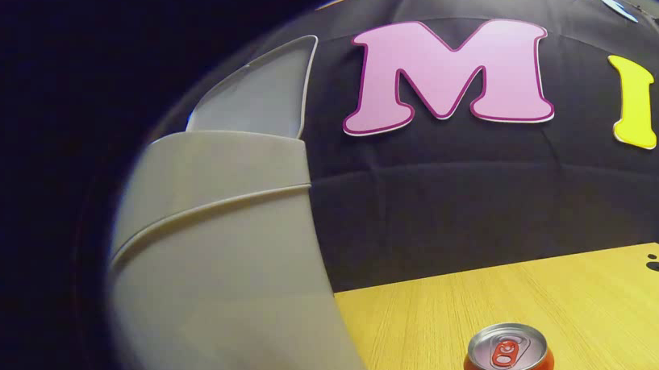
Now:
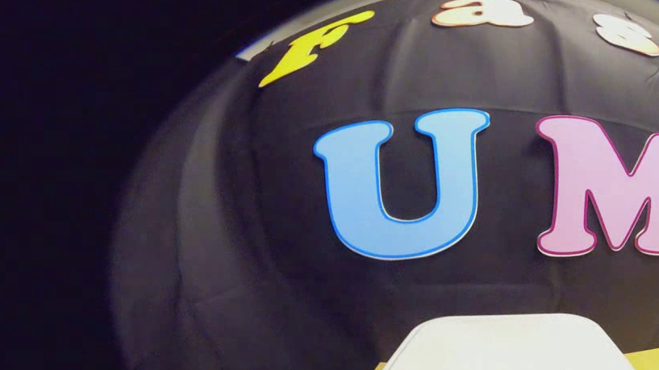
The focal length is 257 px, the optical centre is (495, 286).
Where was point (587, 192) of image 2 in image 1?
[399, 71]
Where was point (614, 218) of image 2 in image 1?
[435, 89]
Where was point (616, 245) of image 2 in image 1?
[442, 113]
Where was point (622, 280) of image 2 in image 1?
[467, 161]
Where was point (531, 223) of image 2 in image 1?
[339, 112]
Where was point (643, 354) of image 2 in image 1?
[532, 264]
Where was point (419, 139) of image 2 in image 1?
out of view
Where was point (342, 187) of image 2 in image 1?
out of view
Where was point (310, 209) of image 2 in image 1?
out of view
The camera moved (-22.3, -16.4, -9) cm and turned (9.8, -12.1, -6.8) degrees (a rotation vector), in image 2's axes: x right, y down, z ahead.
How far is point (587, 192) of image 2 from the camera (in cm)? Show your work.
In image 1: (399, 71)
Lens distortion: too large to triangulate
Estimated depth: about 43.5 cm
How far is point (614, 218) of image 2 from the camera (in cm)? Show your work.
In image 1: (435, 89)
Lens distortion: too large to triangulate
Estimated depth: about 45.6 cm
